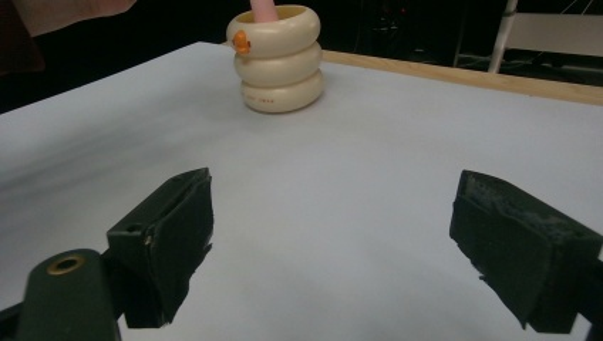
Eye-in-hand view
> Is it the spot at (468, 303) or the ringed holder at (278, 57) that's closer to the camera?
The spot at (468, 303), it seems.
> Is it the spot at (507, 125) or the spot at (582, 71) that's closer to the camera?
The spot at (507, 125), it seems.
> Is it the spot at (231, 84) or the spot at (172, 296) that's closer to the camera?
The spot at (172, 296), it seems.
> what is distance of the spot at (381, 247) to the camera
Depth: 200 mm.
> depth from camera for the spot at (441, 259)
The spot at (441, 259) sits about 189 mm away.
> What's the length of the vector from the ringed holder at (278, 57) to the spot at (582, 71)?
Approximately 1986 mm.
